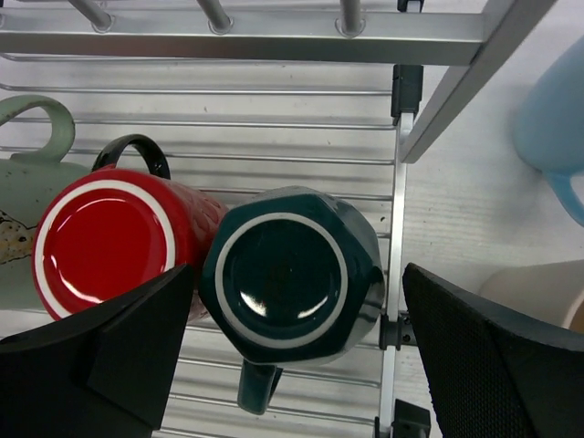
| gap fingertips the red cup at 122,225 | 8.2 cm |
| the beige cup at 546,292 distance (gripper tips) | 12.3 cm |
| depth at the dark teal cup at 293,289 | 12.3 cm |
